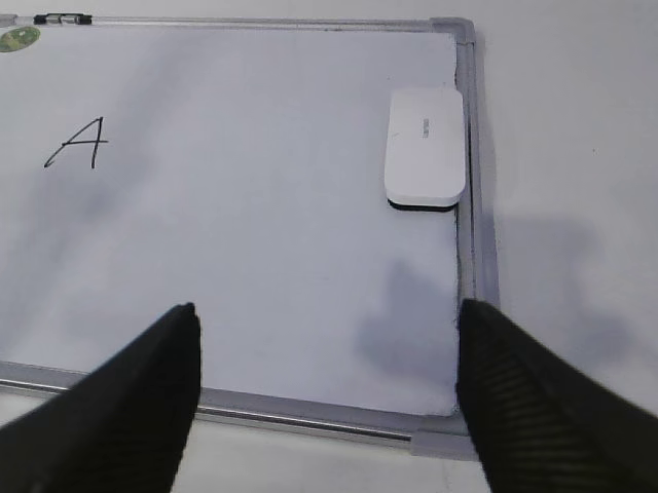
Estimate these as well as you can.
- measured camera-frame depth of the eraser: 40.5 centimeters.
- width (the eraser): 6.3 centimeters.
